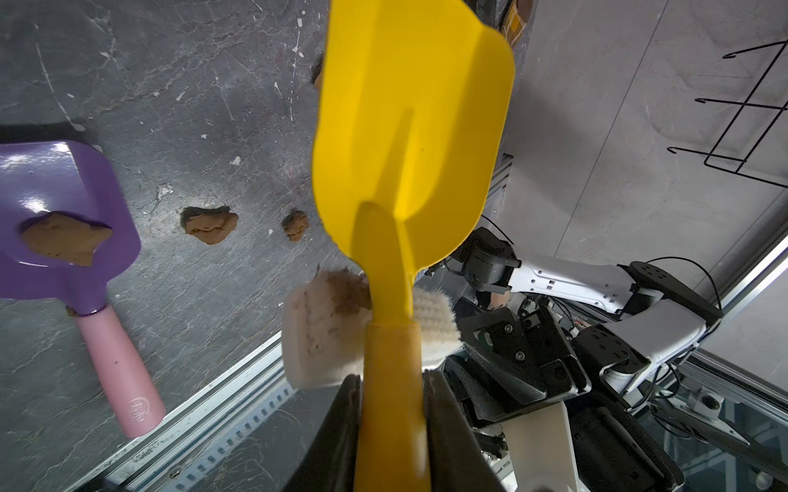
**Question:** If the yellow hand trowel at pixel (420, 69) were knocked directly away from the purple trowel at pixel (69, 187), would it slide toward the left or right edge of the picture?
**Answer:** right

**Question:** Panning a tight window horizontally from the pink handle at pixel (124, 376) toward the yellow hand trowel at pixel (420, 69): is that a pan to the left or right?
**Answer:** right

**Question:** If this photo were mirrored side-to-side, on which side of centre would the purple trowel at pixel (69, 187) be: left or right?
**Answer:** right

**Question:** If a cord tied at the lens exactly reached the yellow hand trowel at pixel (420, 69), would it be too short for the pink handle at pixel (124, 376)?
**Answer:** yes

